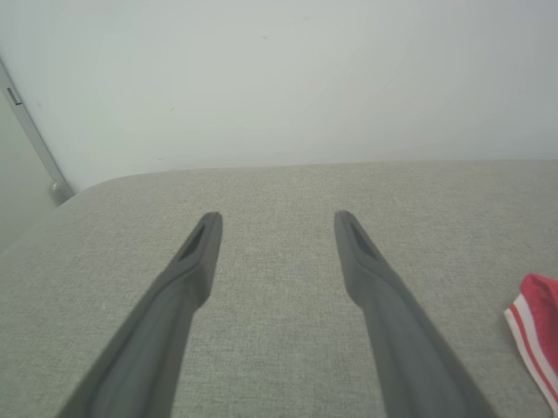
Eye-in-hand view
So is pixel x=242, y=134 further from the camera than 30 centimetres, would you say? True or false? -> true
So is pixel x=418, y=192 further from the camera than 50 centimetres, would you say? True or false? -> false
So is pixel x=288, y=88 further from the camera than 80 centimetres, would you say? True or false? -> false
So is pixel x=418, y=46 further from the camera than 20 centimetres, would you say? True or false? -> true
So is pixel x=463, y=215 further from the camera than 40 centimetres, would you say? True or false? -> false
So is pixel x=226, y=274 further from the camera than 39 centimetres, would you say? True or false? -> false
